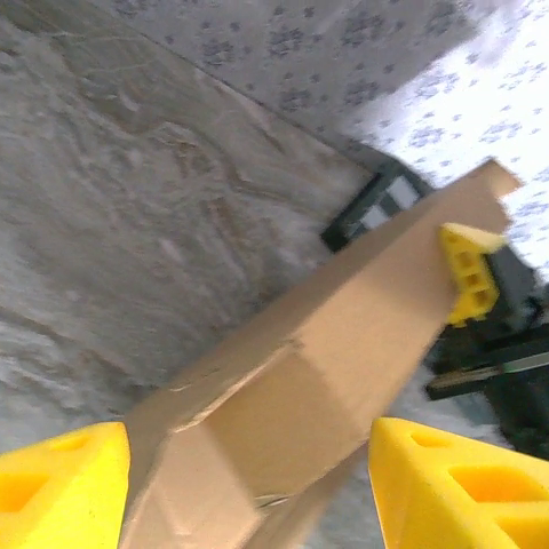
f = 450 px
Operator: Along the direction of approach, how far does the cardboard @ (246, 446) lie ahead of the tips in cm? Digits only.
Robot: 6.3
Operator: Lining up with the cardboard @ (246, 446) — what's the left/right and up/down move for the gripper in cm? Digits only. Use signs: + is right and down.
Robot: 0.0, 6.7
